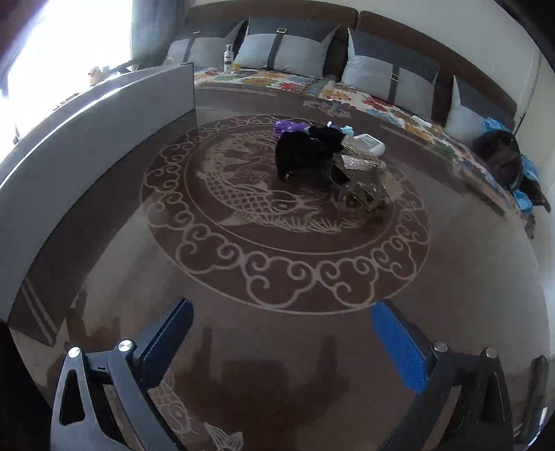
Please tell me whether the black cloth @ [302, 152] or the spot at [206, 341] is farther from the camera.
the black cloth @ [302, 152]
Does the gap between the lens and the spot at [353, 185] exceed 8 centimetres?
yes
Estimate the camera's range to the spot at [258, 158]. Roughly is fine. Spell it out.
twenty-five centimetres
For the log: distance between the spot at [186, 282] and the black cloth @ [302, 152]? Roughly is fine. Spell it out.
sixteen centimetres
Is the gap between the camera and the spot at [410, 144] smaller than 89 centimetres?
yes
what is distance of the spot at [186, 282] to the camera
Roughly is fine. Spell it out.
fifteen centimetres
